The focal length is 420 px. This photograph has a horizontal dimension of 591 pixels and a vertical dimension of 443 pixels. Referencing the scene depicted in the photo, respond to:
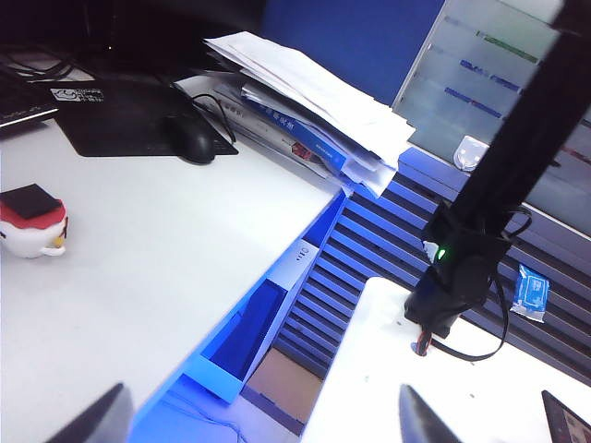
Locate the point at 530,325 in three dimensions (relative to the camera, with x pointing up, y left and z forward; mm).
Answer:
(-256, -565, 1050)

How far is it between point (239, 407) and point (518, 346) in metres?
0.774

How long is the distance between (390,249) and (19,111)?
0.855 metres

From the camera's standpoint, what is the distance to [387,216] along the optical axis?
3.525 ft

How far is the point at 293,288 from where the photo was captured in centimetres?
102.2

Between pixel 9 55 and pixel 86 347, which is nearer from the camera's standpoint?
pixel 86 347

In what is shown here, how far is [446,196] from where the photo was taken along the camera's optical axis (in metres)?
0.975

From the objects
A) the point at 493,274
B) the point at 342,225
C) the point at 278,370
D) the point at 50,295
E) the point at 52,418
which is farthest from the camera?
the point at 278,370

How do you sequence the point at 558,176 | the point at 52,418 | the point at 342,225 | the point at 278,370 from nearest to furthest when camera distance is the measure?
the point at 52,418, the point at 558,176, the point at 342,225, the point at 278,370

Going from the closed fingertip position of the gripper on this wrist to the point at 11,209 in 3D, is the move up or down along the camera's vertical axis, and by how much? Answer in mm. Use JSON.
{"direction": "up", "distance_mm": 48}

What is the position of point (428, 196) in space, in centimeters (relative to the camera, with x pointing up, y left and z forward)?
(6.4, -30.2, 100.8)

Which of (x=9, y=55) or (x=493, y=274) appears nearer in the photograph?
(x=493, y=274)

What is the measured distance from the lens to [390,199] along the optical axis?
3.438 ft

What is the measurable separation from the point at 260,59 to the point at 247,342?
2.245 feet

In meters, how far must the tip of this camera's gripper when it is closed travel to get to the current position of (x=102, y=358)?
0.281

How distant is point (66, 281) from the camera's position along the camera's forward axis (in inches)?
14.59

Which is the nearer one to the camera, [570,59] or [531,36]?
[570,59]

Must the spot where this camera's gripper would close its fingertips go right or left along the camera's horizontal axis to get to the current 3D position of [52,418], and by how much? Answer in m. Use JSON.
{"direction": "left", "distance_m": 0.157}

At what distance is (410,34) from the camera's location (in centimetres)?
85.6

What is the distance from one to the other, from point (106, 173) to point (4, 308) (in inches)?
9.21

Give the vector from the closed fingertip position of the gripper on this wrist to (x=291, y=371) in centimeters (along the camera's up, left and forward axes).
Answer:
(-44.1, 2.9, 125.6)

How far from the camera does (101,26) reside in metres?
0.698

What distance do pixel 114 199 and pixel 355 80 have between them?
24.58 inches

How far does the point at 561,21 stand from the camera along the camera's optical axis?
0.331m

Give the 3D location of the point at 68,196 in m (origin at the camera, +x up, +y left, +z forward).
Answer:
(0.029, 0.257, 0.462)

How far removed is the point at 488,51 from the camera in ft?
2.774

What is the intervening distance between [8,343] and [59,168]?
25.3 cm
